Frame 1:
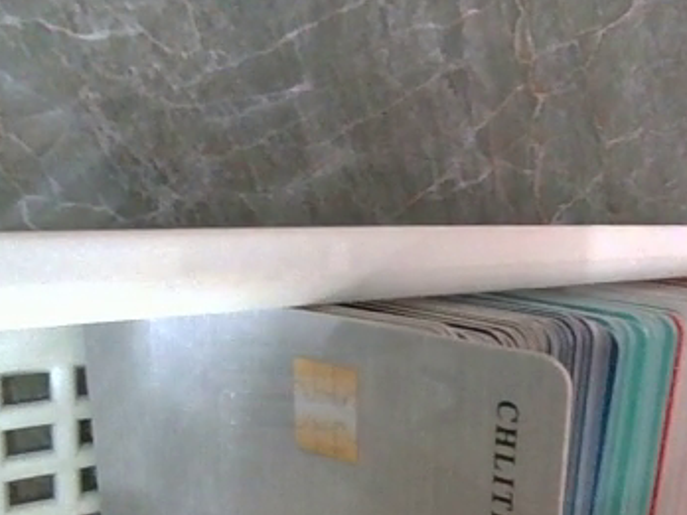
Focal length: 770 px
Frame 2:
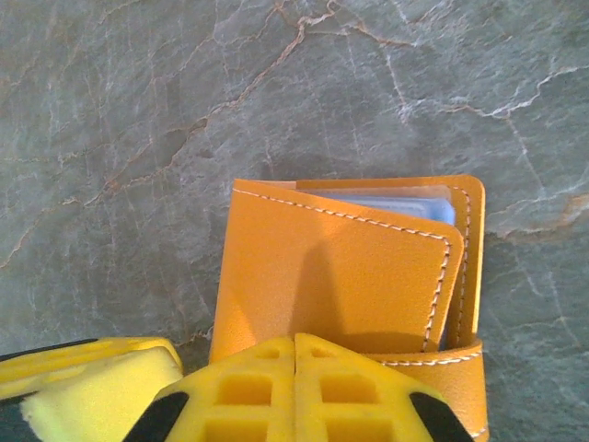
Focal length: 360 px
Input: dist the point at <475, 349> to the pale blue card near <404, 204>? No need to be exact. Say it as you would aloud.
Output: Four centimetres
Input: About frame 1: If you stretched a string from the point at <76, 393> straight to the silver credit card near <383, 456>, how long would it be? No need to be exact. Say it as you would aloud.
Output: Five centimetres
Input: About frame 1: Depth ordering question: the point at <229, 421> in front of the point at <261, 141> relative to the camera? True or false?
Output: True
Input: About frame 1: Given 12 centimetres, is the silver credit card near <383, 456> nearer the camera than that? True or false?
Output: True
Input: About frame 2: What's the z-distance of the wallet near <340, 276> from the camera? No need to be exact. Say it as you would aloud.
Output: Nine centimetres
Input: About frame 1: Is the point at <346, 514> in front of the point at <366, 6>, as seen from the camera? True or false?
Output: True
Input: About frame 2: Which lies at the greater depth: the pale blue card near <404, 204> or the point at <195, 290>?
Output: The point at <195, 290>
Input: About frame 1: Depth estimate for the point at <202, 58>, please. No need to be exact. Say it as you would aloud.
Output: Eleven centimetres
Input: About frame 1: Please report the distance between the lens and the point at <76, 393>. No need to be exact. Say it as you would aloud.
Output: Eleven centimetres
